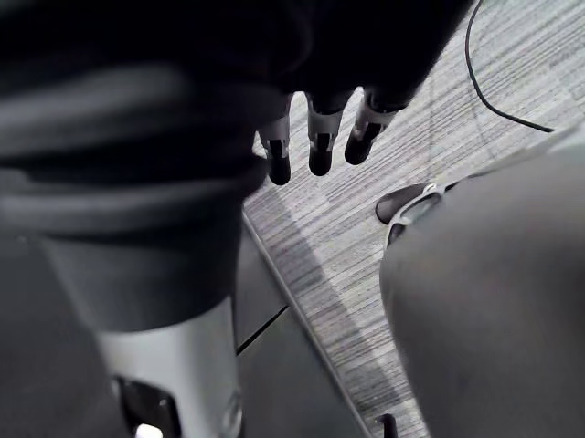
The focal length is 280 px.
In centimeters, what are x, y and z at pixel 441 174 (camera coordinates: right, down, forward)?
(31.1, -10.7, 54.1)

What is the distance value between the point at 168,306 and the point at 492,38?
0.72 meters

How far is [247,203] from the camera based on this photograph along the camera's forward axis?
2.209 feet

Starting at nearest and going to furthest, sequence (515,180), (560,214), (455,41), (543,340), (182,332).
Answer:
(182,332) → (543,340) → (560,214) → (515,180) → (455,41)

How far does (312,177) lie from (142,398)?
586mm

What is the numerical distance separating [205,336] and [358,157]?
16.6cm

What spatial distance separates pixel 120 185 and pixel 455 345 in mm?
135

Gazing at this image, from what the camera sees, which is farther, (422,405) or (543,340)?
(422,405)

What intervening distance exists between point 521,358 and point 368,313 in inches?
20.52

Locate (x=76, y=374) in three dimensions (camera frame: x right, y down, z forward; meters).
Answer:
(-0.086, 0.061, 0.114)

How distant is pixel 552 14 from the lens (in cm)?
47.5

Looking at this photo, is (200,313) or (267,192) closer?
(200,313)

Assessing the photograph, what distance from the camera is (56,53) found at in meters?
0.04

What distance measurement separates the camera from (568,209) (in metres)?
0.12

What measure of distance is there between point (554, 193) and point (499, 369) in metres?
0.09

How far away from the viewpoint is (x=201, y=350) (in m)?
0.07

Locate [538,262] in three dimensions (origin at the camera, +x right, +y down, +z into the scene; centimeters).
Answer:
(10.4, 1.4, 11.1)

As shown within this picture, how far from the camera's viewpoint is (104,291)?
0.06 meters

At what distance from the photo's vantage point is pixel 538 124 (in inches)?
19.27

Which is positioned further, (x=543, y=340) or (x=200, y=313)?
(x=543, y=340)

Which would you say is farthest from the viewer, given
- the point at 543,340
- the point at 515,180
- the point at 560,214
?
the point at 515,180

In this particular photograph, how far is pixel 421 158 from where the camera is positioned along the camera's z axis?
552mm

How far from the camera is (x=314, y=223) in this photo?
622 millimetres
